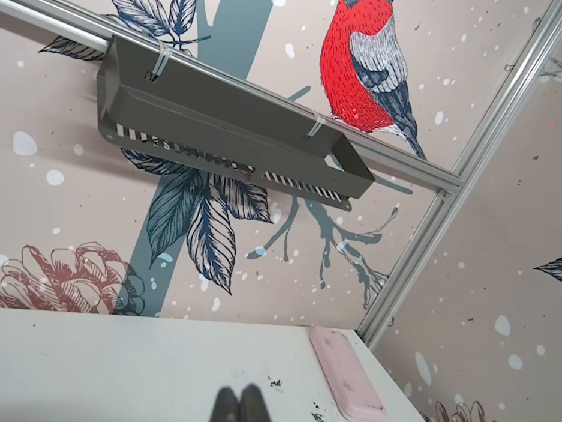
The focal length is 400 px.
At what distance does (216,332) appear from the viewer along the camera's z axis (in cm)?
78.1

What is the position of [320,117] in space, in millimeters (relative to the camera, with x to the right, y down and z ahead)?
(63, -151, 689)

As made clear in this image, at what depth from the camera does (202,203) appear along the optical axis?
0.70 meters

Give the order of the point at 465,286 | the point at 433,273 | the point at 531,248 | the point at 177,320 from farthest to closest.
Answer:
the point at 433,273
the point at 465,286
the point at 531,248
the point at 177,320

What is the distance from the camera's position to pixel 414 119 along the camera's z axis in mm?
836

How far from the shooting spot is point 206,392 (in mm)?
653

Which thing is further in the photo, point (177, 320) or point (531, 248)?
point (531, 248)

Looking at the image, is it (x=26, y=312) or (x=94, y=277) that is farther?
(x=94, y=277)

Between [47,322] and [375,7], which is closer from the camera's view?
[47,322]

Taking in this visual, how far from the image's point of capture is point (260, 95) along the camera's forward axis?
1.934ft

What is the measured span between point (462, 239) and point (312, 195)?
1.658 feet

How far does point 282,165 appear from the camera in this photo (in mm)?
526

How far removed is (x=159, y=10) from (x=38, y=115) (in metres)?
0.21

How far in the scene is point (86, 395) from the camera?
539mm

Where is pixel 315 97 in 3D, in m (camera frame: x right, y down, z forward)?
(0.057, -0.188, 0.706)

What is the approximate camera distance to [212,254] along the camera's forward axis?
76.1cm

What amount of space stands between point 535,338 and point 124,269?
0.75 metres

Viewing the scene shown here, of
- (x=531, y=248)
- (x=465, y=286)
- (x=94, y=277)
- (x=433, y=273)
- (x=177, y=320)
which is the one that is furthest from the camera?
(x=433, y=273)

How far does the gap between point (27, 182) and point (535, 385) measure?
2.990 ft

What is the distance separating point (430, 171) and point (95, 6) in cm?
68.4

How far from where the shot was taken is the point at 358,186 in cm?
60.9

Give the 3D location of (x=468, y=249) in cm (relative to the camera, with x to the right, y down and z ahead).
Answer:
(39.6, 7.2, 93.8)

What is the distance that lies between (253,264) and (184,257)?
0.15 metres
